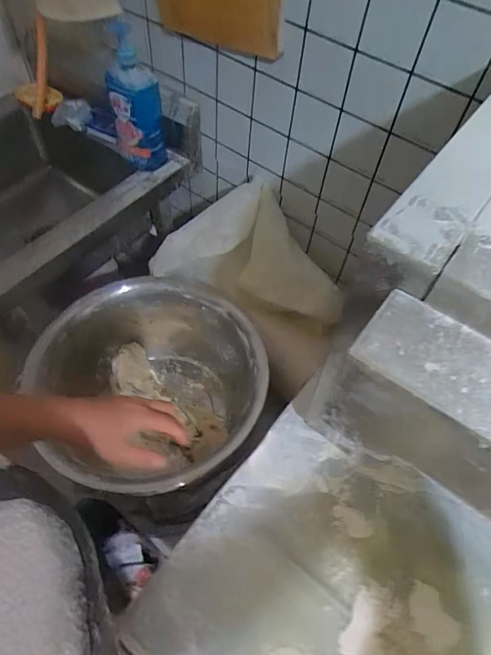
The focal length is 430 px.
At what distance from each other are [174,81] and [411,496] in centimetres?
104.6

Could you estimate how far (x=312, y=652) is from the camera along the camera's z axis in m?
0.524

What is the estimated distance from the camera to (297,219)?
1.052m

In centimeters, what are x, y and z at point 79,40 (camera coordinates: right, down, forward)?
(-45.1, -77.9, 115.7)

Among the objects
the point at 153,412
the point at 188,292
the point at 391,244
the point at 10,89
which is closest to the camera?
the point at 391,244

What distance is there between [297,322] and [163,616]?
66.8cm

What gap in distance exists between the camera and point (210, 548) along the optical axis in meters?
0.587

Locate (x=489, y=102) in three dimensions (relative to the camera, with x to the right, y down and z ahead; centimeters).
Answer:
(26.4, -24.3, 46.1)

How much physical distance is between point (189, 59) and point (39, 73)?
53.1 cm

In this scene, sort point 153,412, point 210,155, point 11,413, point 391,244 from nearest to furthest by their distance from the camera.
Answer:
point 391,244 < point 11,413 < point 153,412 < point 210,155

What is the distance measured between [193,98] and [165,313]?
538 mm

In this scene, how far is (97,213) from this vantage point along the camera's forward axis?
1003mm

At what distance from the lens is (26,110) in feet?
4.205

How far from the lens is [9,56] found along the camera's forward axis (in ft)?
4.045

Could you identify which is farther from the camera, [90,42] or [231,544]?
[90,42]

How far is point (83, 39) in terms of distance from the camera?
1152 millimetres

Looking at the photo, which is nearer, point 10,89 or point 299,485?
point 299,485

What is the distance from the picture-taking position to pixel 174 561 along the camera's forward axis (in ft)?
1.891

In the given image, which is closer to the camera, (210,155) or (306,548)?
(306,548)

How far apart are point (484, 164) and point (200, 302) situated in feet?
2.372

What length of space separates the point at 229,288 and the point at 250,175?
0.950 feet

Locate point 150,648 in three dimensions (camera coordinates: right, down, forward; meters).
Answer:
(-0.114, 0.387, 0.513)

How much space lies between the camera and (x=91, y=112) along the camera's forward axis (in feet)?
3.828
